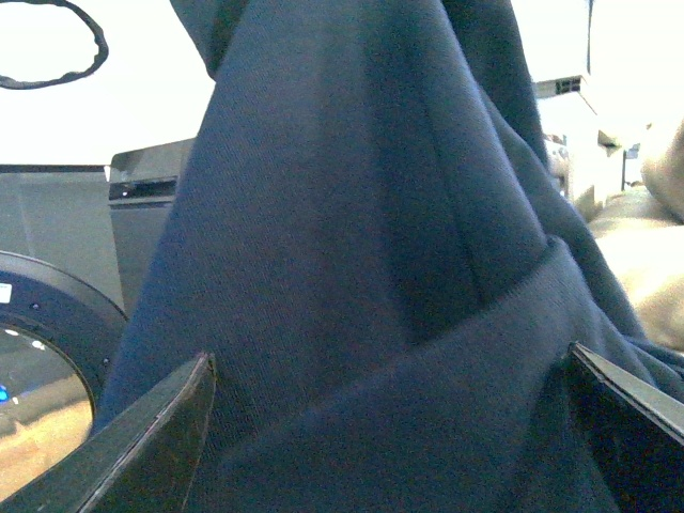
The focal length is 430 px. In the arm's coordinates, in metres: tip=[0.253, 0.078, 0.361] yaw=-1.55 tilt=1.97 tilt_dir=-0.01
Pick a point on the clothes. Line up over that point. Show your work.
Clothes: at (363, 235)
Spot straight below the gripper: (376, 369)
Gap right in the image ≈ -0.001 m
Gap up in the image ≈ 0.018 m
Image right, in the arm's axes = (cos(yaw), sin(yaw)) = (cos(-1.55), sin(-1.55)) = (0.021, -1.000)
Image up, in the arm's axes = (-sin(yaw), cos(yaw)) = (1.000, 0.021)
Move = gap right × image right + gap up × image up = -0.001 × (0.021, -1.000) + 0.018 × (1.000, 0.021) = (0.018, 0.001) m
Goal = tip + move = (0.253, 0.078) + (0.018, 0.001) = (0.271, 0.079) m
Distance to move = √(0.018² + 0.001²) = 0.018 m
Lined up before moving (within 0.02 m)? 0.018 < 0.02, so yes
